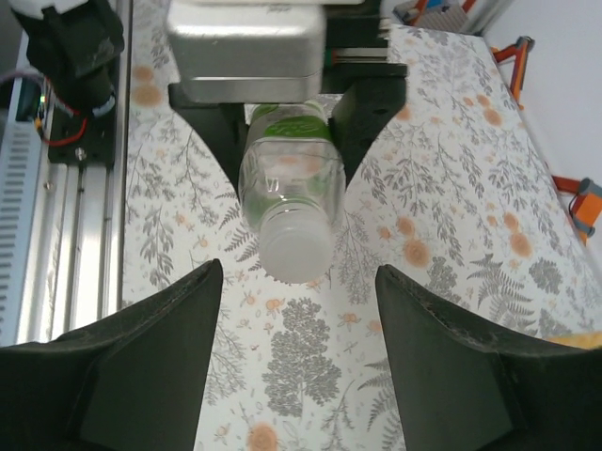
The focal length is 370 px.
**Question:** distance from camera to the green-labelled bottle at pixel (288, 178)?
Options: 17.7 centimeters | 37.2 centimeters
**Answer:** 17.7 centimeters

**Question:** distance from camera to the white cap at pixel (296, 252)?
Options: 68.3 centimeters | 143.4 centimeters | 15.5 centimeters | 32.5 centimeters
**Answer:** 15.5 centimeters

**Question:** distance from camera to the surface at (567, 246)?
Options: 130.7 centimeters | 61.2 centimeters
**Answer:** 61.2 centimeters

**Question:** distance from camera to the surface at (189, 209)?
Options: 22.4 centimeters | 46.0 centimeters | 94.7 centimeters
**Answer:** 46.0 centimeters

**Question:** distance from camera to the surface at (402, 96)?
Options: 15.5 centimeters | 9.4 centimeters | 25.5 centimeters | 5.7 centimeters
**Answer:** 15.5 centimeters

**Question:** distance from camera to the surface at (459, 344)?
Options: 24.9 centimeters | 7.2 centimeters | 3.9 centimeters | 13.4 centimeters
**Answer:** 7.2 centimeters

